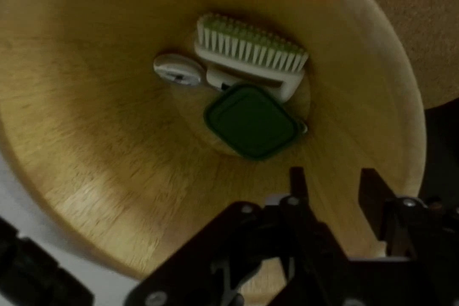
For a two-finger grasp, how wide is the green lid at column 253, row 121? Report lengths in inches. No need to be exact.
roughly 4 in
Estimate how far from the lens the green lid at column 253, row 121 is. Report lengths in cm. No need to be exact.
It's about 34 cm away.
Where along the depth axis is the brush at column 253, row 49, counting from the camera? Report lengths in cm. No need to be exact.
That's 28 cm.
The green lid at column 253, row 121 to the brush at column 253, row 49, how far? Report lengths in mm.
About 82 mm apart.
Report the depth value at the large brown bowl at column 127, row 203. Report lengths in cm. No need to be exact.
Estimated at 31 cm.
